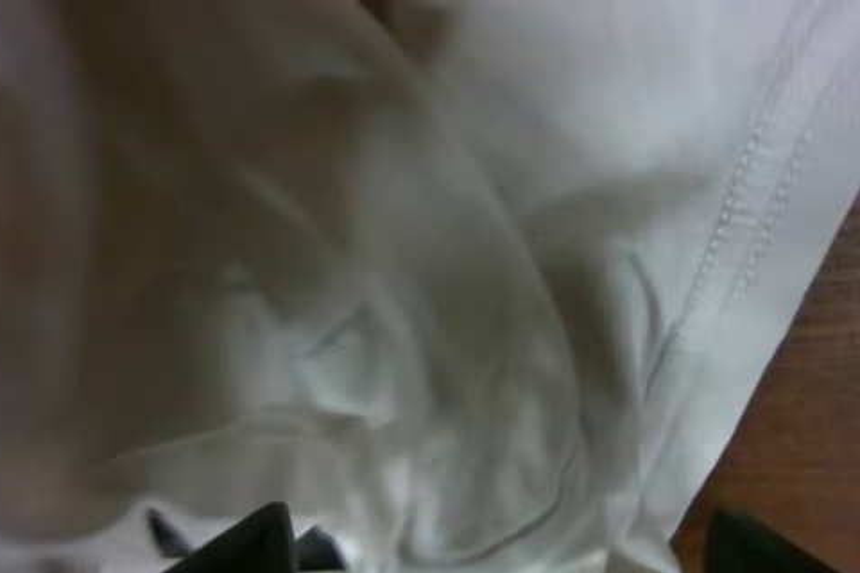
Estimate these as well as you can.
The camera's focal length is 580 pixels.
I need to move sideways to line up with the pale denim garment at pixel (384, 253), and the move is 2.3 centimetres to the left.
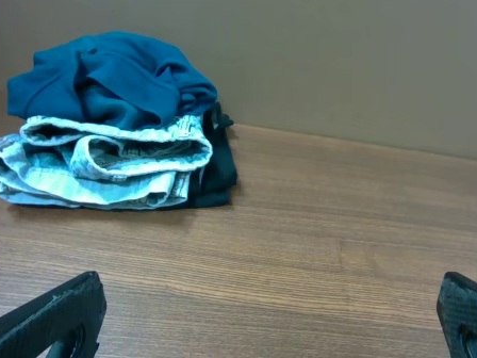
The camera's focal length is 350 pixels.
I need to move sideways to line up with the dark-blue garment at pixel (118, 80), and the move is 18.3 centimetres to the left.
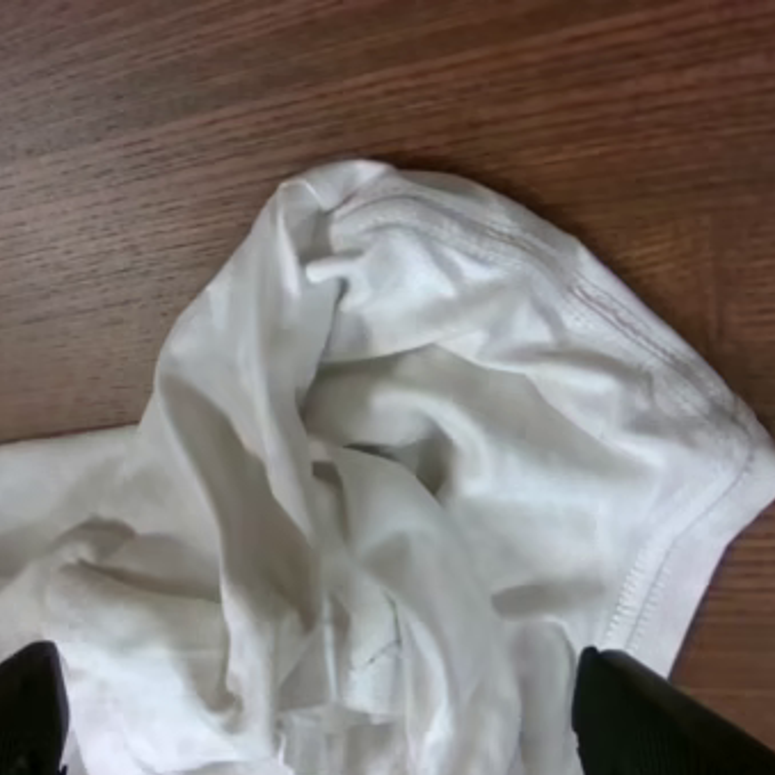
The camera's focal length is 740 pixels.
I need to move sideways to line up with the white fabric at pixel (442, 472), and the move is 2.7 centimetres to the right.
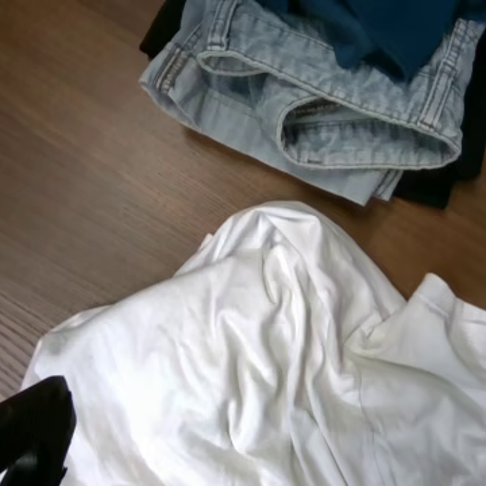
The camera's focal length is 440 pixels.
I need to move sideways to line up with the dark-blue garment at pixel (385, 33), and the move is 6.1 centimetres to the right.
